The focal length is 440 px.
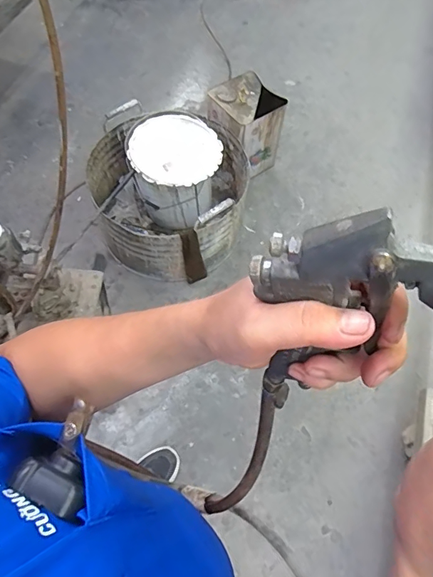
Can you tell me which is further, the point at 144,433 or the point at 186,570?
the point at 144,433

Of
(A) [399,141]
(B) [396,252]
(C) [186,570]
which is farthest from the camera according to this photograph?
(A) [399,141]

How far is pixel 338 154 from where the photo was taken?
204.1cm

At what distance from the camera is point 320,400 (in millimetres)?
1541

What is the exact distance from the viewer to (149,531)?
33.4cm

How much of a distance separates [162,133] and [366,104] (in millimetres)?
1260

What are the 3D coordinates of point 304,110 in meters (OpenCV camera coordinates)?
(0.446, -0.906, 2.140)

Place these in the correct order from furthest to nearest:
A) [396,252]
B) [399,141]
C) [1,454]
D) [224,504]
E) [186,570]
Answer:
[399,141] > [224,504] > [186,570] > [1,454] > [396,252]

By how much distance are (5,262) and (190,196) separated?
80.8 centimetres

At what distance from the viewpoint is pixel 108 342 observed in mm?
335

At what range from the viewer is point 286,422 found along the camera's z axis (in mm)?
1460

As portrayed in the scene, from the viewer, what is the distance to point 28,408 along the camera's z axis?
0.363m

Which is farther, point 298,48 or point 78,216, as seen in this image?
point 298,48

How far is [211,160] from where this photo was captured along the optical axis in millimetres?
1402

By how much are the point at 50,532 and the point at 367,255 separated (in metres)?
0.233

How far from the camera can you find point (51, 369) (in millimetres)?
356

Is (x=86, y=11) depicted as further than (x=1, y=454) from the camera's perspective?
Yes

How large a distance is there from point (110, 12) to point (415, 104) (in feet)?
5.602

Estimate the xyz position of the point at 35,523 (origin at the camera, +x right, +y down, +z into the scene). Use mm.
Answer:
(-102, 131, 262)

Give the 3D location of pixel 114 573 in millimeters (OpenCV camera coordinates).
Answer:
(-60, 166, 275)

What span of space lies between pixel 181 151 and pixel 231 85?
482mm

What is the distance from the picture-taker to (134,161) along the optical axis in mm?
1399

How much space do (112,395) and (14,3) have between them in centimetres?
209.0
